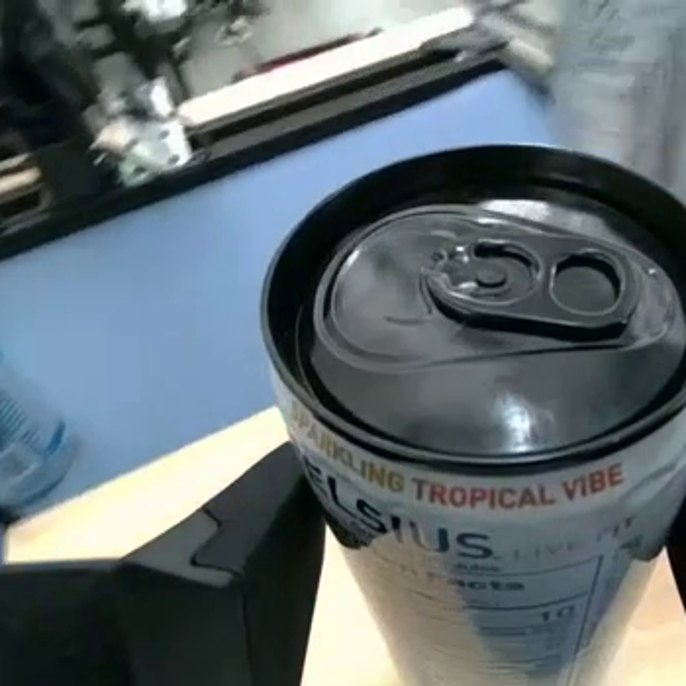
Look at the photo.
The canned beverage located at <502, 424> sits five centimetres from the gripper's fingertips.
